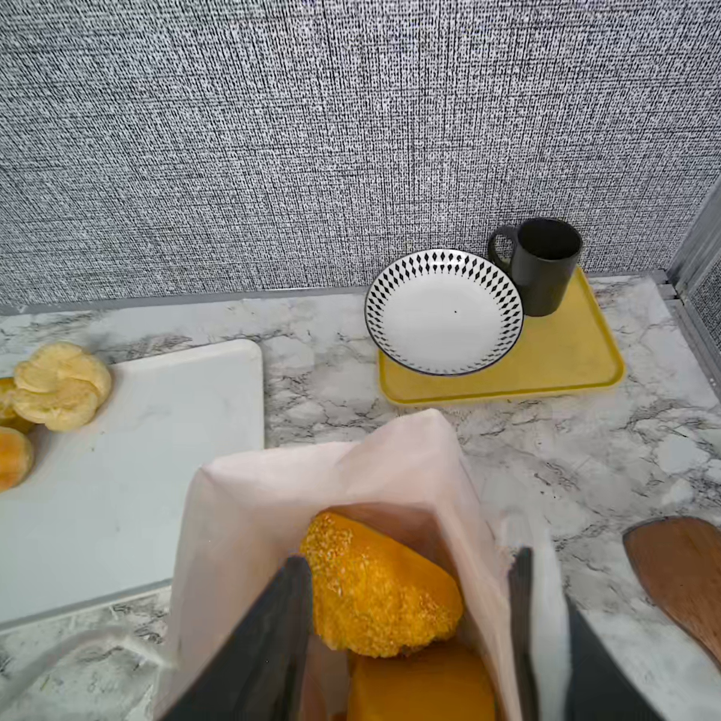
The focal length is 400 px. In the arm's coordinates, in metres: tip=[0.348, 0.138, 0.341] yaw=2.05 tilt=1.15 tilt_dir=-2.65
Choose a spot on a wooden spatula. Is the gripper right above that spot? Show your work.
Wooden spatula: at (695, 580)
Going straight down, the gripper lands at: (420, 651)
Error right in the image ≈ 0.256 m
Error up in the image ≈ 0.065 m
Image right, in the arm's axes = (cos(yaw), sin(yaw)) = (cos(2.05), sin(2.05)) = (-0.461, 0.887)
Image up, in the arm's axes = (-sin(yaw), cos(yaw)) = (-0.887, -0.461)
Move = error right · image right + error up · image up = 0.256 · (-0.461, 0.887) + 0.065 · (-0.887, -0.461) = (-0.176, 0.197) m
New position = tip + move = (0.348, 0.138) + (-0.176, 0.197) = (0.172, 0.335) m
Distance to move = √((-0.176)² + 0.197²) = 0.264 m
Lined up (within 0.02 m)? 0.264 ≥ 0.02, so no
